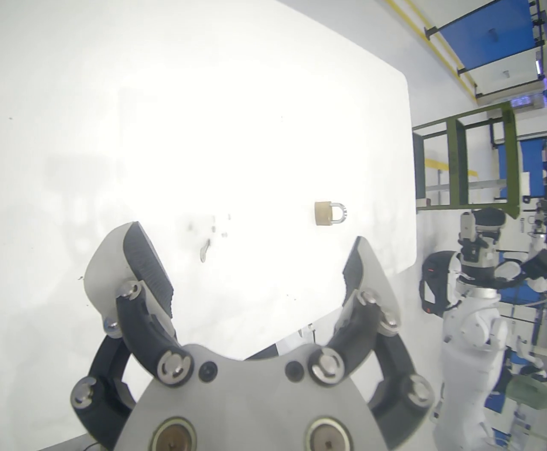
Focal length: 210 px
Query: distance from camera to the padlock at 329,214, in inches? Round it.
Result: ~14 in.
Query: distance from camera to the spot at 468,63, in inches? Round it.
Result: ~102 in.
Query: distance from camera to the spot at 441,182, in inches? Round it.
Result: ~100 in.
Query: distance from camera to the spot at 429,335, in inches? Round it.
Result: ~99 in.
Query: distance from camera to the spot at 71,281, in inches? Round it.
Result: ~8 in.
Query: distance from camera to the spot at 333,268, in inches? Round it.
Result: ~17 in.
